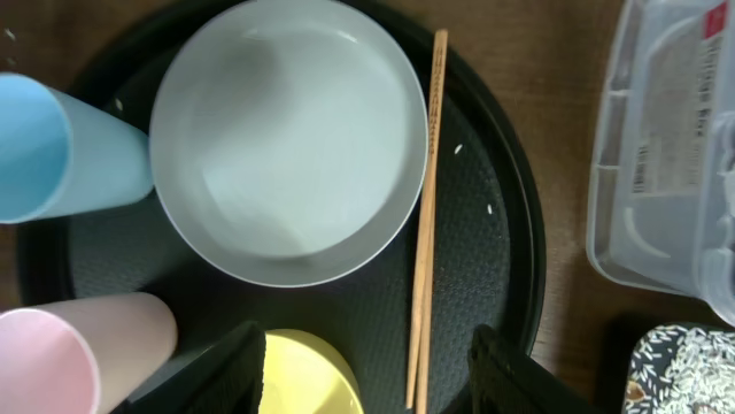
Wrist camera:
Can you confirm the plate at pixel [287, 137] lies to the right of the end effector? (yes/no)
No.
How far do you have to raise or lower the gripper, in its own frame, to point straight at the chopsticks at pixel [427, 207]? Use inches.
Down 1.0 inches.
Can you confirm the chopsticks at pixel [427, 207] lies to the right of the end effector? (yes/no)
Yes.
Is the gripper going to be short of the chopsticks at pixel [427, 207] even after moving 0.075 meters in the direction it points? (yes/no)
Yes.
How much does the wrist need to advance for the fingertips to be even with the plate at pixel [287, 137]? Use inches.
7.3 inches.
